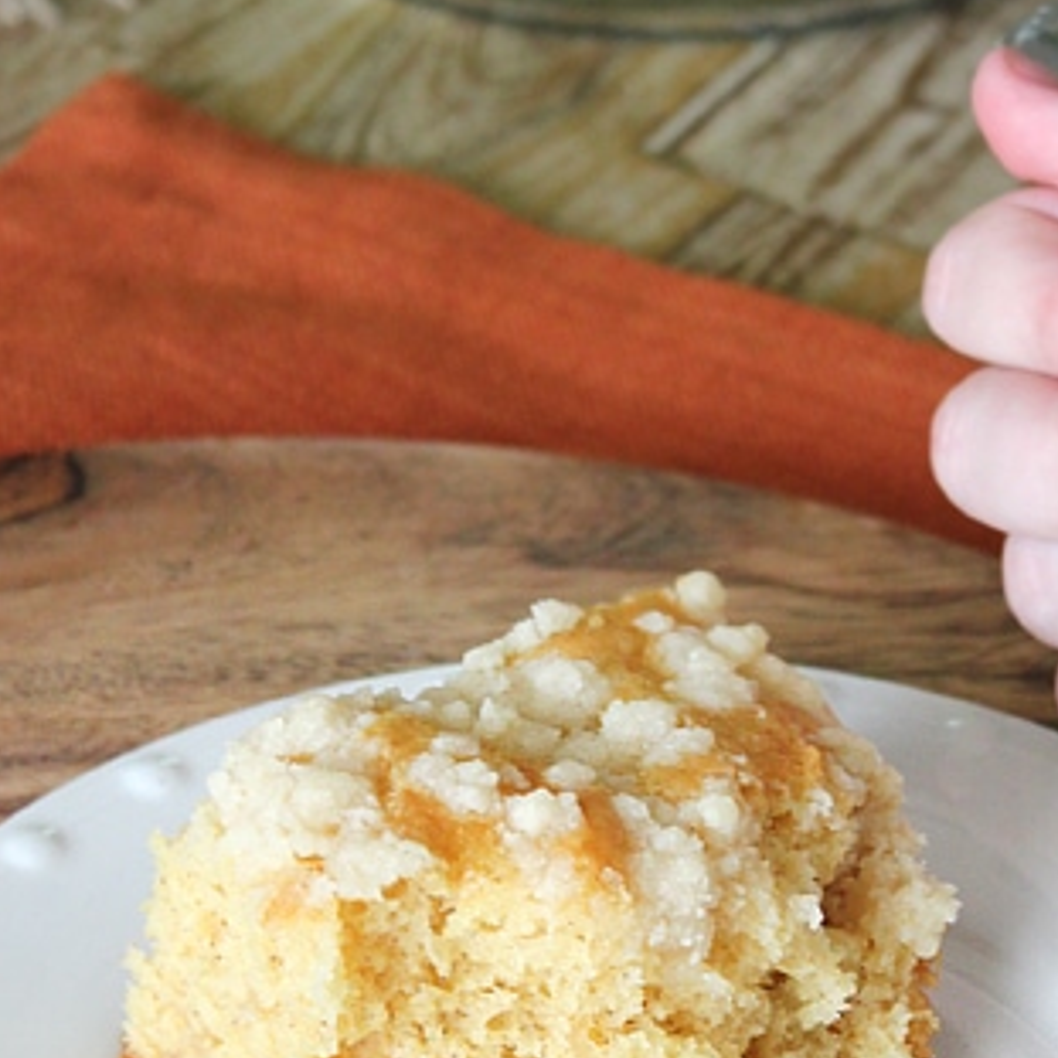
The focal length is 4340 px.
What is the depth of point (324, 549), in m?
0.539
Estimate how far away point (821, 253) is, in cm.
66.9
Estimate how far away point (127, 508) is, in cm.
54.2
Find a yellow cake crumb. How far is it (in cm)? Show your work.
Location: (546, 933)
Edges: (130, 1015), (927, 872)
Size in the image = √((927 - 130)² + (1015 - 872)²) = 810 px
Real size ≈ 8.4 cm
Depth = focal length × real size / size in the image = 4340 × 8.4 / 810 = 45.0 cm
